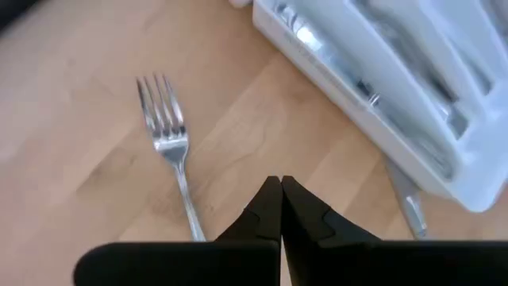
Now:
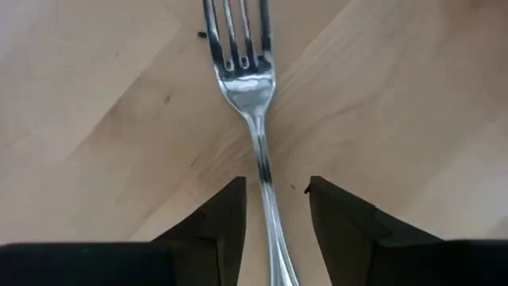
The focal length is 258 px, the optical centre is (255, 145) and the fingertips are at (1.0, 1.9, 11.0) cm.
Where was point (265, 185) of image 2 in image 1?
[188, 206]
